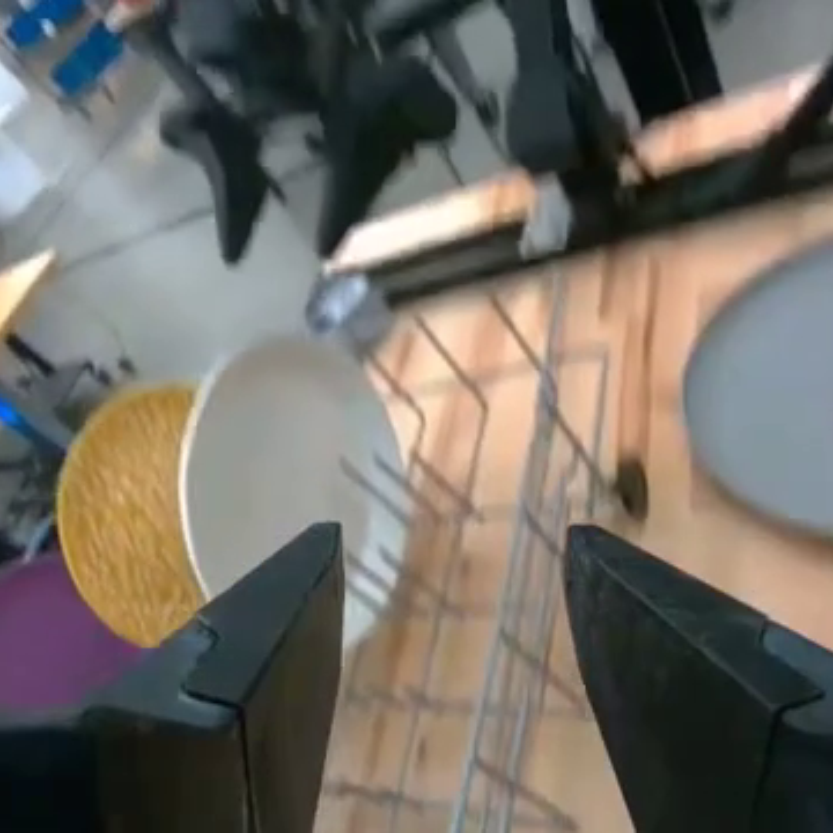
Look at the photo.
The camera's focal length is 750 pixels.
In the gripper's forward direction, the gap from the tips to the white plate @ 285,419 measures 39 cm.
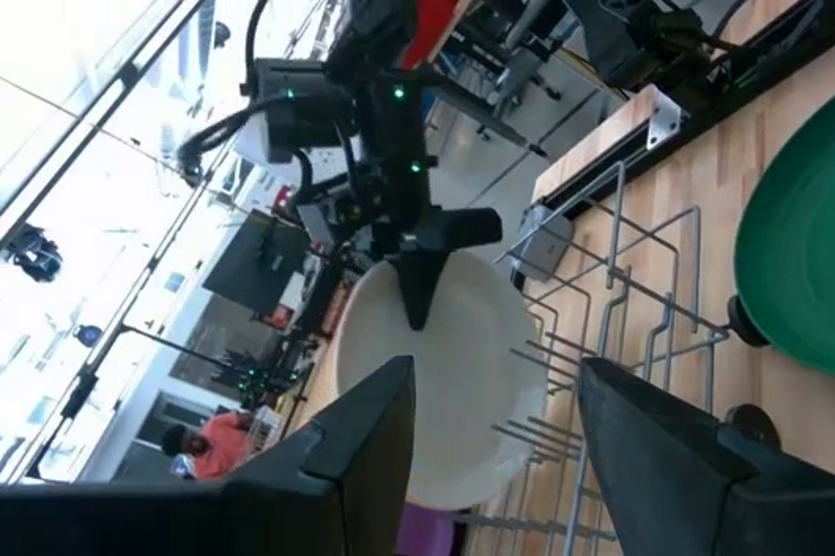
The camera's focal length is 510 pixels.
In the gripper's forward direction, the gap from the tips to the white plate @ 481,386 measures 32 cm.
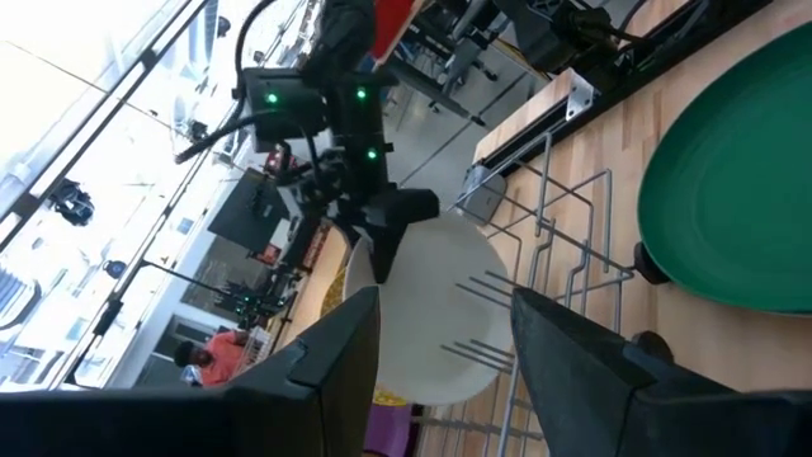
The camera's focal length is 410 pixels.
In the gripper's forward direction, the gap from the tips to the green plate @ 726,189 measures 26 cm.
